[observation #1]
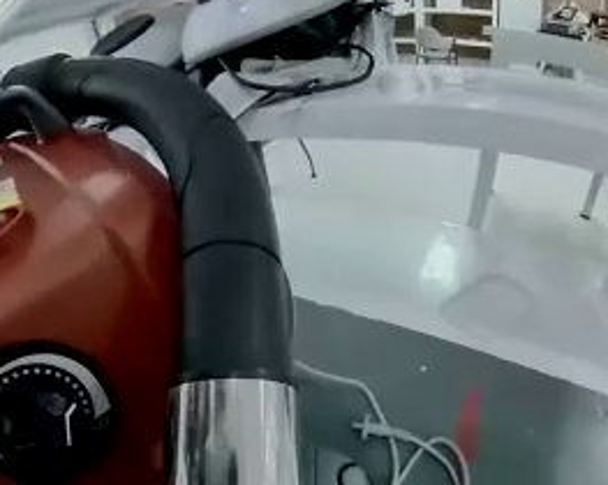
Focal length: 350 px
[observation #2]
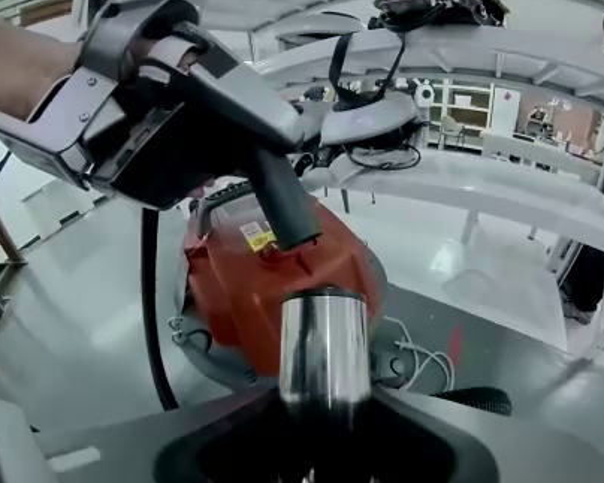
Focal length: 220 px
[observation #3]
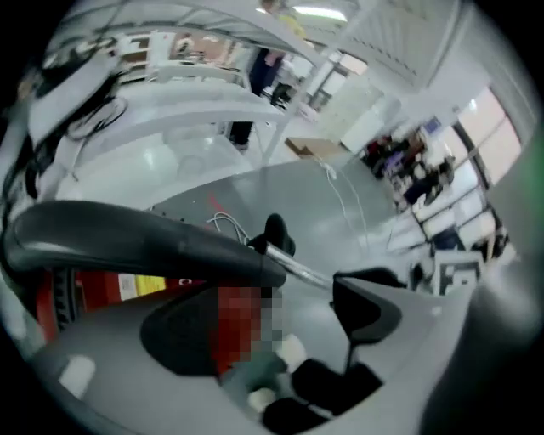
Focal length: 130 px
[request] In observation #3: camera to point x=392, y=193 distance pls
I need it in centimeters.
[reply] Judging by eye, point x=392, y=193 is 222.0 cm from the camera.
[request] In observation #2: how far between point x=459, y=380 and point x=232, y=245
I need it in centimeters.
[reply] As the crow flies, point x=459, y=380 to point x=232, y=245 is 58.0 cm.
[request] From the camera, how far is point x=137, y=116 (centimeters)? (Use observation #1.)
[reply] The distance between the camera and point x=137, y=116 comes out to 14.1 cm.
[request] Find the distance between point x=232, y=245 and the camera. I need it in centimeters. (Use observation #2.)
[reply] The picture puts point x=232, y=245 at a depth of 24.4 cm.
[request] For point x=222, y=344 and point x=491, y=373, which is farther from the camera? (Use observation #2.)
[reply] Ranking point x=222, y=344 and point x=491, y=373 by depth, the farther comes out as point x=491, y=373.
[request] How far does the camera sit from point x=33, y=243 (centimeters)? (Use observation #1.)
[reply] From where the picture was taken, point x=33, y=243 is about 9.3 cm away.
